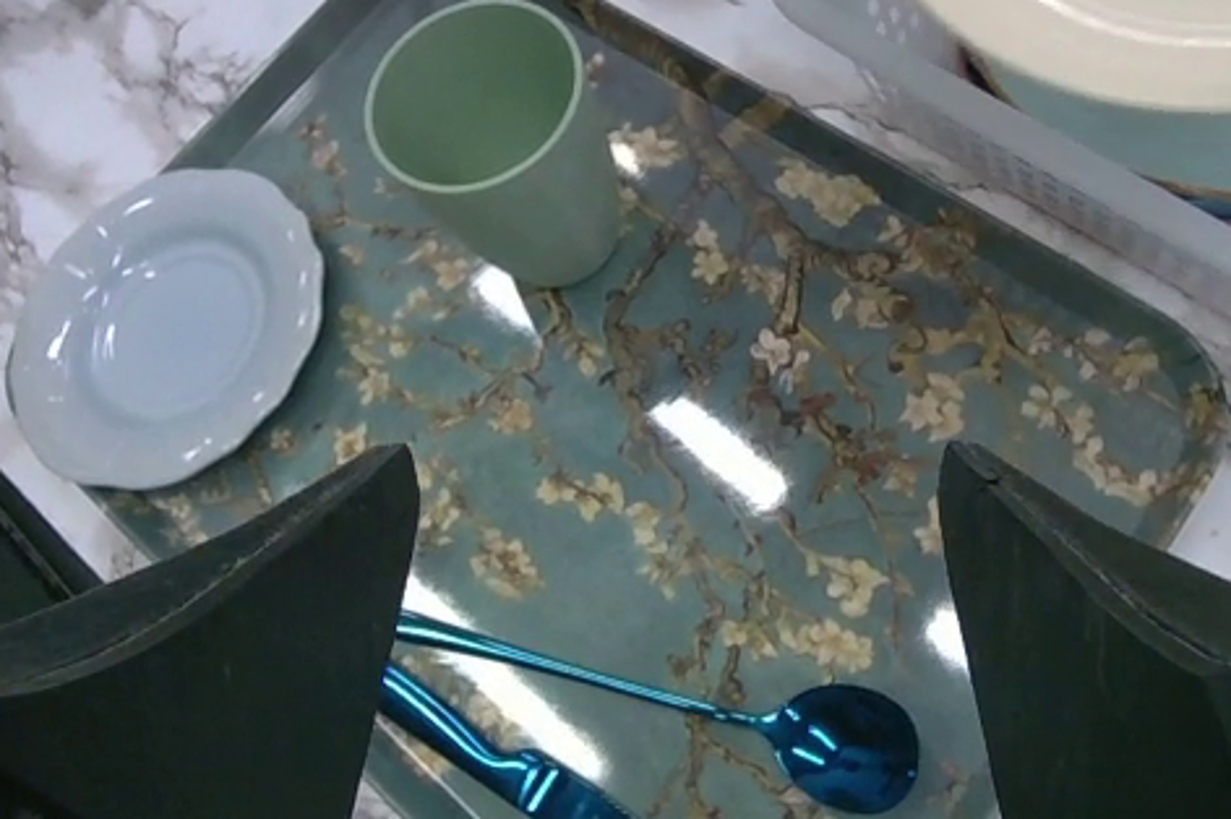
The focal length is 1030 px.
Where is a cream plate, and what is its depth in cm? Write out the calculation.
Location: (168, 327)
Opposite edges: (39, 456), (291, 203)
Span in the image = sqrt((291 - 39)^2 + (456 - 203)^2) = 357 px
Real span ≈ 14.7 cm
Distance from the camera = focal length * real span / span in the image = 1030 * 14.7 / 357 = 42.4 cm
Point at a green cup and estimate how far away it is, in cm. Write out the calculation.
Location: (486, 121)
Opposite edges: (446, 11), (534, 284)
Span in the image = sqrt((534 - 446)^2 + (284 - 11)^2) = 287 px
Real span ≈ 10.8 cm
Distance from the camera = focal length * real span / span in the image = 1030 * 10.8 / 287 = 38.8 cm
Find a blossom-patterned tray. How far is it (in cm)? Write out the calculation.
Location: (676, 452)
Opposite edges: (454, 697), (816, 124)
Span in the image = sqrt((816 - 454)^2 + (697 - 124)^2) = 678 px
Real span ≈ 27.0 cm
Distance from the camera = focal length * real span / span in the image = 1030 * 27.0 / 678 = 41.0 cm
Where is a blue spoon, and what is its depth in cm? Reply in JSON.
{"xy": [846, 739], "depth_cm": 32.9}
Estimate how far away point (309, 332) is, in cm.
42.4
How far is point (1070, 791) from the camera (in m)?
0.09
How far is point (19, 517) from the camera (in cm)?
44.4
